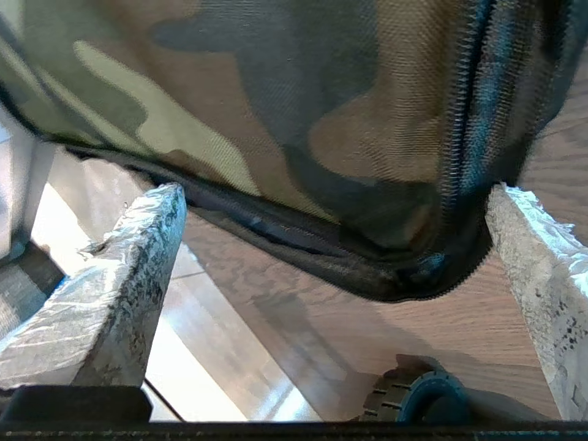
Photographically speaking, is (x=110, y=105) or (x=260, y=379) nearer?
(x=110, y=105)

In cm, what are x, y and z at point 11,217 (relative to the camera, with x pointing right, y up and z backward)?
(-80.9, 1.0, -114.9)

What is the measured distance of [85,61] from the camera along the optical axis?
20.1 cm

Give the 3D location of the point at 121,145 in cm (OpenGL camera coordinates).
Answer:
(-10.3, 4.5, -23.8)

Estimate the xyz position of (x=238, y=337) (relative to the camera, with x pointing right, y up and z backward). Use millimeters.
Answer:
(-116, -247, -838)

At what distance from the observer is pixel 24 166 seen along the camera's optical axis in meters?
0.908

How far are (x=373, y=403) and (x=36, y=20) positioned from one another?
0.446 meters

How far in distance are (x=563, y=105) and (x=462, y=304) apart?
0.684ft

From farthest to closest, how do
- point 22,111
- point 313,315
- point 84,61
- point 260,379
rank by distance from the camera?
point 260,379 > point 313,315 > point 22,111 > point 84,61

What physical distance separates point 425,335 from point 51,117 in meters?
0.405

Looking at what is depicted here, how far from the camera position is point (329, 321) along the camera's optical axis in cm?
55.9

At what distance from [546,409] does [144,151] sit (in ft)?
1.443

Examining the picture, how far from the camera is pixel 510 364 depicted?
0.382m

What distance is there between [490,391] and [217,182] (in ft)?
1.291

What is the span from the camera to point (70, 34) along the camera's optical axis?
194mm

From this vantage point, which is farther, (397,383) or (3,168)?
(3,168)

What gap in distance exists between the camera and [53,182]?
1.029 metres

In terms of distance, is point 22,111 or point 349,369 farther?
point 349,369

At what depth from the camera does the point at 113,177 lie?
74.2 centimetres

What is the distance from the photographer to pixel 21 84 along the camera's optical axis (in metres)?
0.253

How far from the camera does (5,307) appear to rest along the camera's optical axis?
153.4 centimetres

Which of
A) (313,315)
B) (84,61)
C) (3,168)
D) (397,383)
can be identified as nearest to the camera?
(84,61)

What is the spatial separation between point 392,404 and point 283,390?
50.1cm
